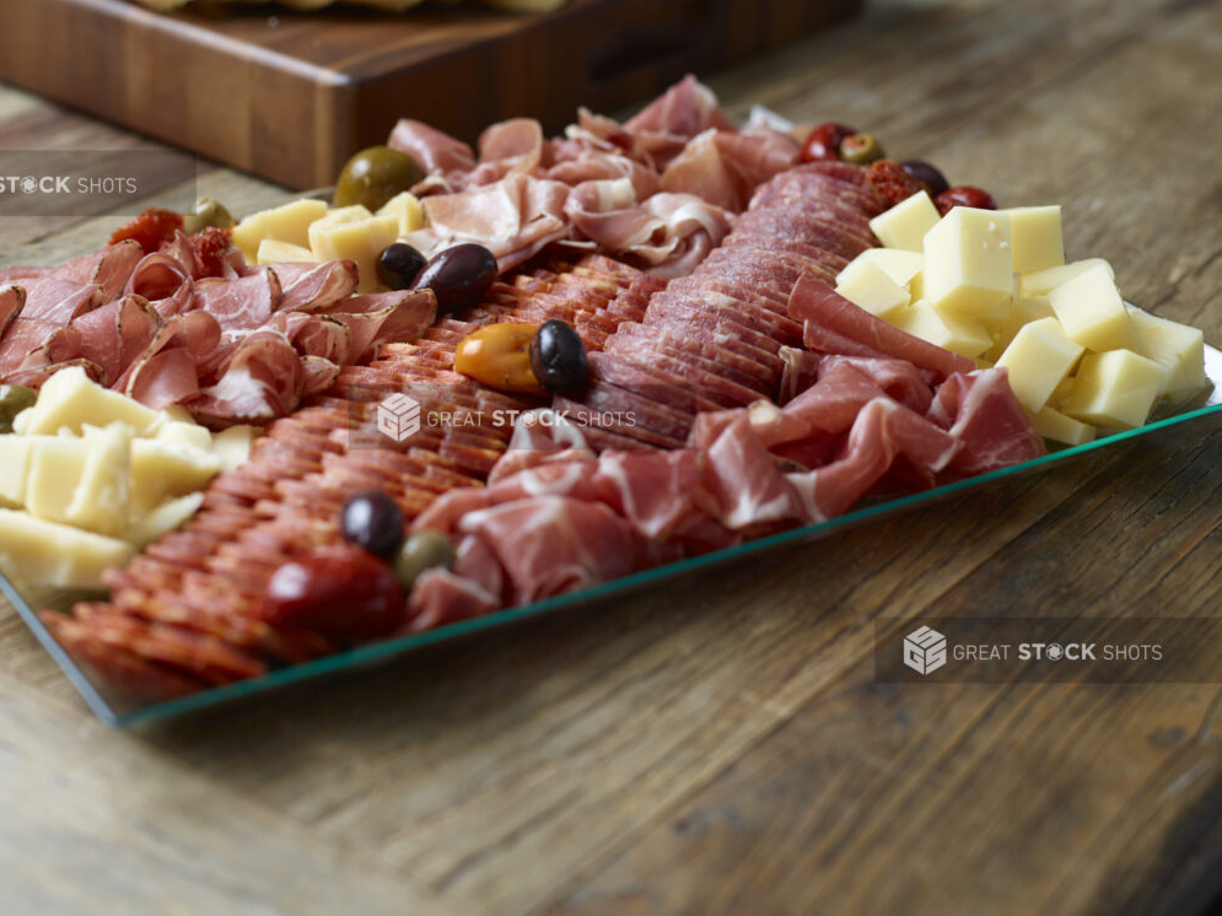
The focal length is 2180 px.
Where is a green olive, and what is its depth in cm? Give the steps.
Position in the image: (375, 177)
Edge pixels: (335, 193), (415, 161)
Apparent size = √((415 - 335)² + (193 - 161)²) = 86 px
True size ≈ 2.8 cm
Depth = focal length × true size / apparent size = 2180 × 2.8 / 86 = 71.0 cm
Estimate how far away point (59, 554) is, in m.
0.520
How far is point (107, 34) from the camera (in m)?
0.821
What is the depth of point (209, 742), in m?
0.503
